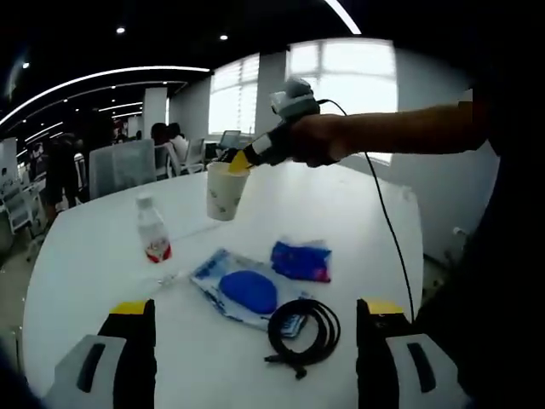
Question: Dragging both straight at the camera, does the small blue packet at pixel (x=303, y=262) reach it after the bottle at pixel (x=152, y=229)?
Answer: yes

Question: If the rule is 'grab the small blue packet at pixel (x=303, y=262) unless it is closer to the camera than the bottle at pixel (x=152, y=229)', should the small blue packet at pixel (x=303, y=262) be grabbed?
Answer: yes

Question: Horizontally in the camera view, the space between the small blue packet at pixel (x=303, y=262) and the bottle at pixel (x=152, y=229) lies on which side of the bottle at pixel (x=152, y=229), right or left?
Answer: right

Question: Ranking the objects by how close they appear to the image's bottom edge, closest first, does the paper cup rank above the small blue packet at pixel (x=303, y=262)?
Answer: no

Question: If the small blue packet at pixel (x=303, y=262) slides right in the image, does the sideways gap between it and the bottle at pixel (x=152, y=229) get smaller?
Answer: no

